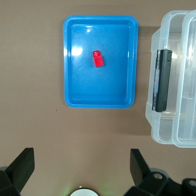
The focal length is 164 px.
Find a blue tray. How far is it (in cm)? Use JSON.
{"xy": [67, 61], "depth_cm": 60.5}
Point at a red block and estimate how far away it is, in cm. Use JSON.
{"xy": [98, 59], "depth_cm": 59.3}
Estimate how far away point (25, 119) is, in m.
0.673
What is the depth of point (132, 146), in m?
0.688
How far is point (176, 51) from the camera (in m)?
0.610
